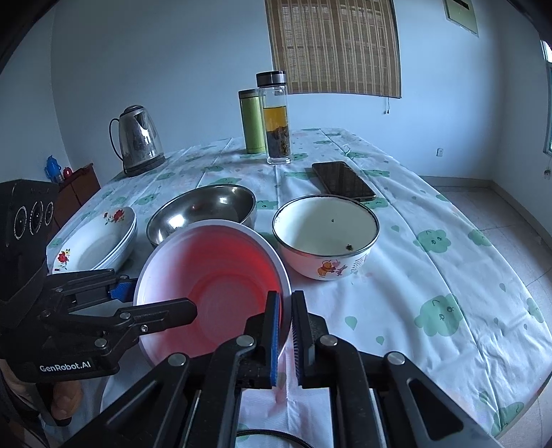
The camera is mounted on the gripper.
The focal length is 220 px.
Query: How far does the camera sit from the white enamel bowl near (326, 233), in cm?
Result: 26.4 centimetres
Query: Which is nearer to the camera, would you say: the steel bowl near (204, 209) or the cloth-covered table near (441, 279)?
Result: the cloth-covered table
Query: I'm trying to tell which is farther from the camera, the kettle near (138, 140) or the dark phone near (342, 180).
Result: the kettle
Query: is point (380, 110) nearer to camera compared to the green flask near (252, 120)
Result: no
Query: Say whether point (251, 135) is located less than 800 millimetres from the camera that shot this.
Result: yes
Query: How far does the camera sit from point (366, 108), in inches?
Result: 66.5 inches
